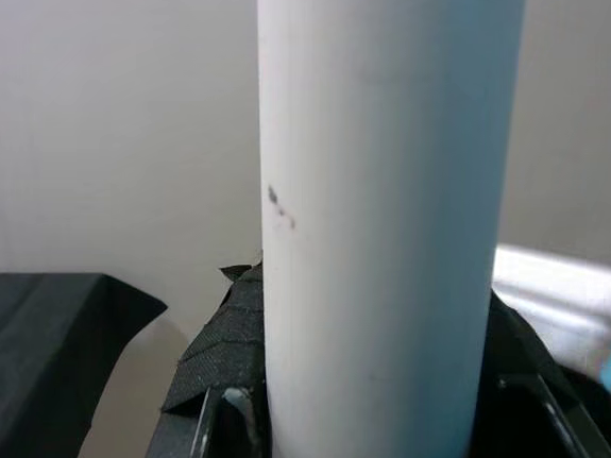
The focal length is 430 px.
1. At what distance from the camera does the leg at column 389, row 242 appear?
approximately 5.4 cm
2. In this picture, how far from the camera is pixel column 457, row 3?
approximately 5.0 cm
3. Camera distance of pixel column 528, row 340?
approximately 6.9 cm
4. For this image, determine the depth of pixel column 234, row 410.
approximately 6.2 cm
5. Where along the depth axis is pixel column 375, row 372, counting from the camera?
approximately 5.5 cm
6. Pixel column 287, row 435 is how far from the camera?
approximately 6.0 cm
7. Is pixel column 279, row 368 less than 10 cm from the camera? Answer yes or no.
yes
8. How far into the scene is pixel column 351, row 229, counting from the camera?
approximately 5.4 cm
